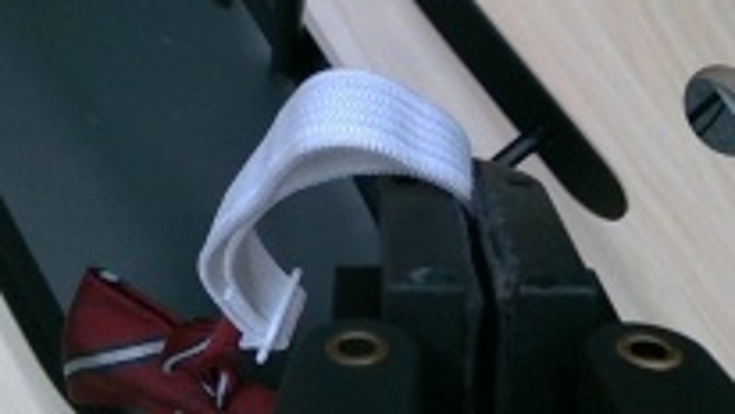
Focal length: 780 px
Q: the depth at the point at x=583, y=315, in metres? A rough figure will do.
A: 0.08 metres
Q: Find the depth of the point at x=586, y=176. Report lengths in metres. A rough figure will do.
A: 0.17 metres
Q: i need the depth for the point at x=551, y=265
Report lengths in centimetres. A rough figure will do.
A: 8 centimetres
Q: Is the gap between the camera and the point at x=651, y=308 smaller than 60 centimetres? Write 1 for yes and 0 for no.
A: 1
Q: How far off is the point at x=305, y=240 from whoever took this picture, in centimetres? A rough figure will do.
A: 34 centimetres
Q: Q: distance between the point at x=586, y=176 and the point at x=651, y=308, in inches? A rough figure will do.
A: 8 inches
